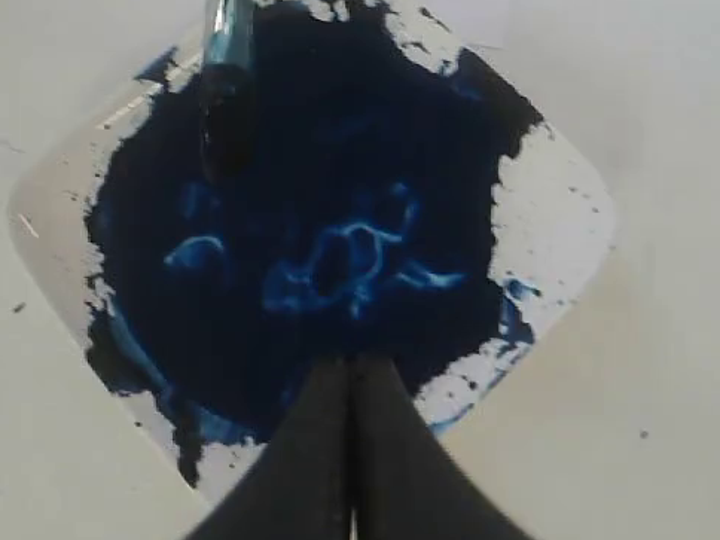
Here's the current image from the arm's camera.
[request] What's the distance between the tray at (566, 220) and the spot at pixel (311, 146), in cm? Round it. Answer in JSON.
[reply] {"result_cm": 13}
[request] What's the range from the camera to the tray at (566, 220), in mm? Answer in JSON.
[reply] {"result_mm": 350}
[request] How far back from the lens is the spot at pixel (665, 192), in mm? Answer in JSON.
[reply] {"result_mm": 365}
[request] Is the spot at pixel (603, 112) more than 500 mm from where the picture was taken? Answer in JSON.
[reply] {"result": false}
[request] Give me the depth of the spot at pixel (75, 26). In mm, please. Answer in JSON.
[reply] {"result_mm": 407}
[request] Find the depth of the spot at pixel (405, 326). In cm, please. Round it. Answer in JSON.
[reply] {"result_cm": 35}
